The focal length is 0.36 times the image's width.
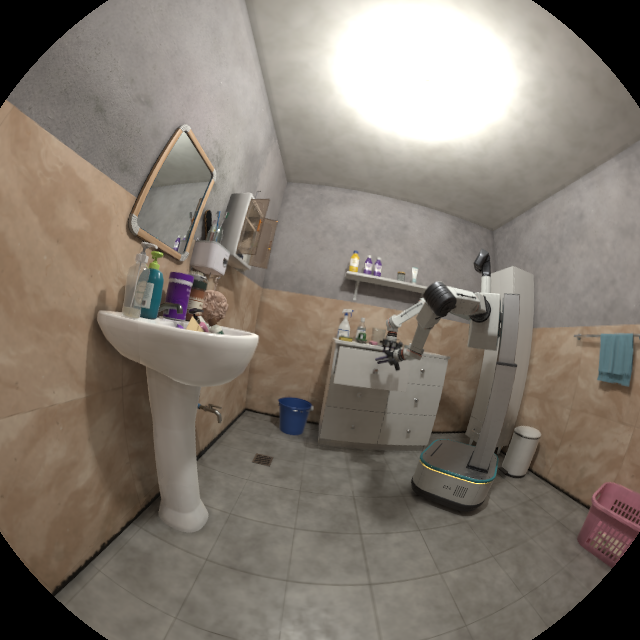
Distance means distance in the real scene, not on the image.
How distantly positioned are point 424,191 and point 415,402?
6.394ft

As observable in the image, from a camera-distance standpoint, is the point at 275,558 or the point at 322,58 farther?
the point at 322,58

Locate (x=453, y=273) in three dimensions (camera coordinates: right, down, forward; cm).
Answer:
(139.5, -48.6, 210.8)

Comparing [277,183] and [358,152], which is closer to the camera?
[358,152]

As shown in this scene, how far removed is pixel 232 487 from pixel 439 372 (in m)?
1.64

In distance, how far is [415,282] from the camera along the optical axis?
1930 mm

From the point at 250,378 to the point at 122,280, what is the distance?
1705 millimetres

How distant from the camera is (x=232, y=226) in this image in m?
1.08

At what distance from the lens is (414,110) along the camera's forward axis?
3.224ft

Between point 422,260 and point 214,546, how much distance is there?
260.5cm

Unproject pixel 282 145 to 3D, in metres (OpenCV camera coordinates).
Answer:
(-0.323, -1.504, 1.581)

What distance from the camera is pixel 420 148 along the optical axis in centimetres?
133.3

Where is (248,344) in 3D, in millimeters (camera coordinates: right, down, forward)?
(-203, 70, 633)

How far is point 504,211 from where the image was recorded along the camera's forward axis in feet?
5.52

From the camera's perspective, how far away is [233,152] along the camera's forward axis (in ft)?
3.15

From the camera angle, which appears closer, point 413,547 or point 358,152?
point 413,547

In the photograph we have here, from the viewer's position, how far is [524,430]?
110.5cm

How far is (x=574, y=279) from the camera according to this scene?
98.1 cm

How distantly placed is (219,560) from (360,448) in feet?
4.57

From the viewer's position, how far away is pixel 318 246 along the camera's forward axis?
83.91 inches

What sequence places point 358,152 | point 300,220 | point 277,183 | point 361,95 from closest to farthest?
point 361,95 < point 358,152 < point 277,183 < point 300,220

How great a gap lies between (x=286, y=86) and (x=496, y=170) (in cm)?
171.6

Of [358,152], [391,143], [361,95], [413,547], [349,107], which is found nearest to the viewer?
[413,547]
